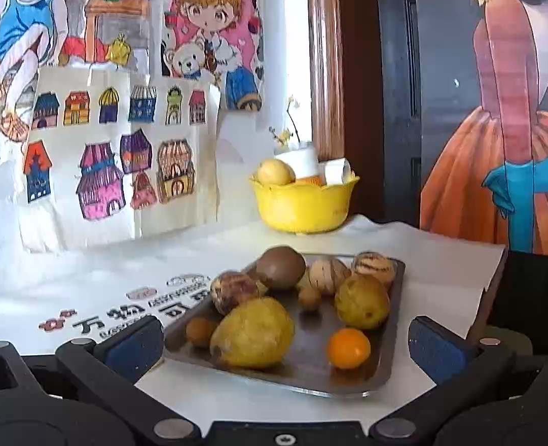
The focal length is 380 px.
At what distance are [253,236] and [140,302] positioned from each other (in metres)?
0.30

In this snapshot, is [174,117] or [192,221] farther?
[192,221]

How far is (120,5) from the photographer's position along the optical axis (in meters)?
0.50

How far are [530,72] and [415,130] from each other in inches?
13.40

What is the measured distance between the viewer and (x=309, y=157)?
2.263 ft

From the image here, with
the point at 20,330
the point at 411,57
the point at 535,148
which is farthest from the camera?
the point at 411,57

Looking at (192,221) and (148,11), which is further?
(192,221)

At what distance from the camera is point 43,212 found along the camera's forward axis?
1.513 ft

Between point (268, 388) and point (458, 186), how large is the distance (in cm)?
78.7

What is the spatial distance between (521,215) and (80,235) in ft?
3.06

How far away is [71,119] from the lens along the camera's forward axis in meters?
0.47

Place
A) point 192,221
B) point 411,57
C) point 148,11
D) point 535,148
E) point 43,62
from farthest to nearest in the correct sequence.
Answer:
1. point 411,57
2. point 535,148
3. point 192,221
4. point 148,11
5. point 43,62

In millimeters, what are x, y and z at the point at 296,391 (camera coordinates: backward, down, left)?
(-270, 129, -17)

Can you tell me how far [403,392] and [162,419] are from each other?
0.818 ft

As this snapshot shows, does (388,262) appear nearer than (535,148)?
Yes

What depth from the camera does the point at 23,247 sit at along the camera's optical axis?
445mm

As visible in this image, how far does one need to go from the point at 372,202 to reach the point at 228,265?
1.657ft

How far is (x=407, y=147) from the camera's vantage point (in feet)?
3.03

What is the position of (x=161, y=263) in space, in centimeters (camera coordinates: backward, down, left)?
(-57.2, 6.3, 17.5)

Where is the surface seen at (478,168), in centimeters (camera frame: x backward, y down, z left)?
(-83.0, -13.5, -50.2)

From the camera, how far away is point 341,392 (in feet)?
0.80

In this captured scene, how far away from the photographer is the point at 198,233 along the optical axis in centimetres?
69.6

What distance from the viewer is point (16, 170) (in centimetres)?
42.7
